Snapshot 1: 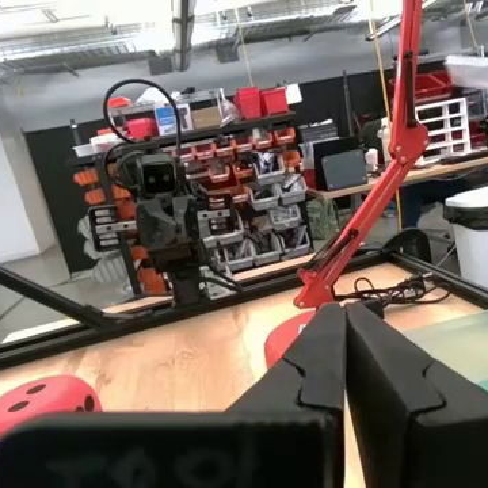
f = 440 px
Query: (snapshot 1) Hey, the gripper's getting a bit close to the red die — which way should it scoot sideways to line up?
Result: left
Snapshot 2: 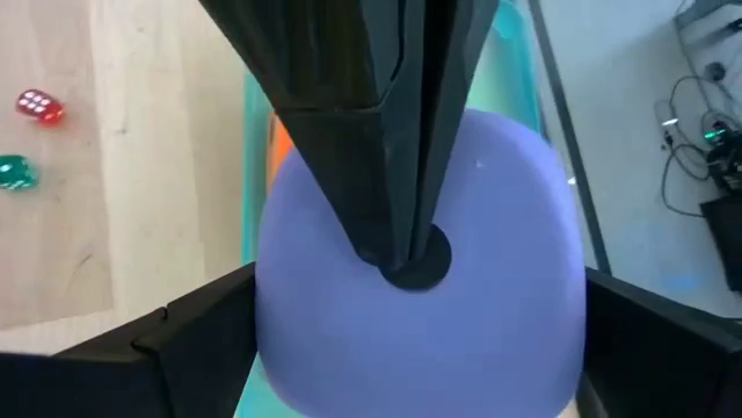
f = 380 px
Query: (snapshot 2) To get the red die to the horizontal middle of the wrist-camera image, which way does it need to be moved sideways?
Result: right
